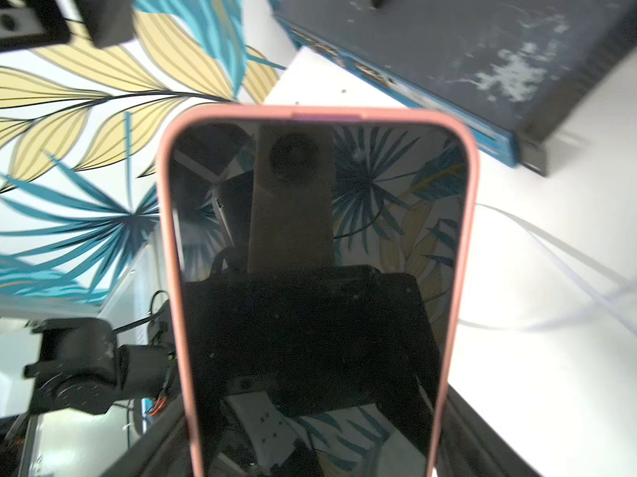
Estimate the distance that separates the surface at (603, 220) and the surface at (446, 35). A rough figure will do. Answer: 17 centimetres
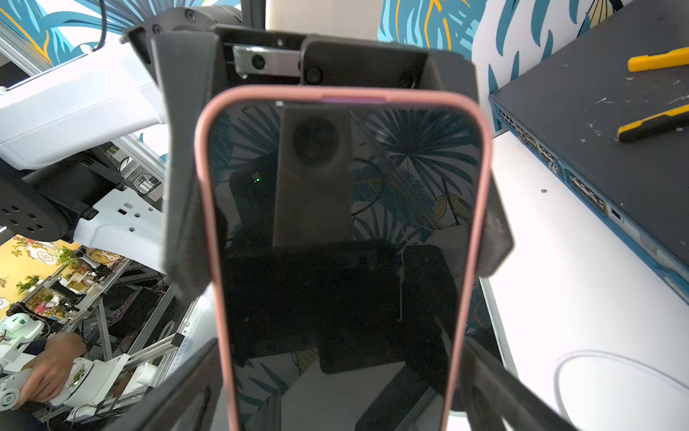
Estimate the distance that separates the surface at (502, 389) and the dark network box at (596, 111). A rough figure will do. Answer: 40 centimetres
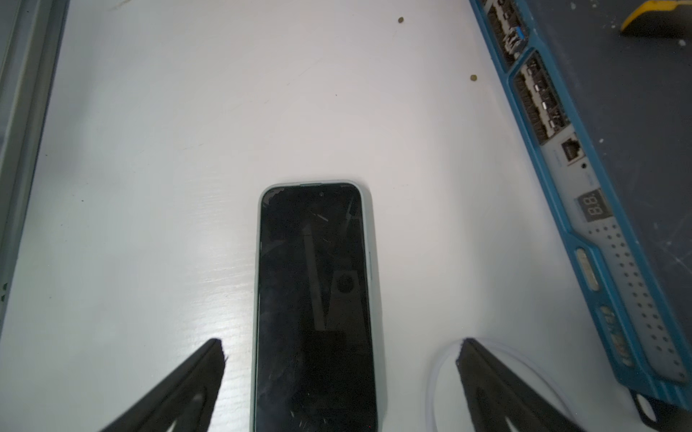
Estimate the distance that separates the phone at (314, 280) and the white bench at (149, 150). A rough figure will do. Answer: 17 centimetres
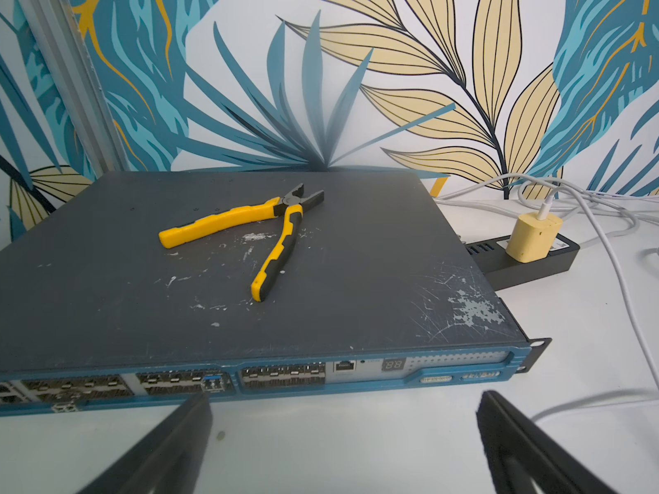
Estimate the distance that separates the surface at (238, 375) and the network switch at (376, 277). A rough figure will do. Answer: 13 centimetres
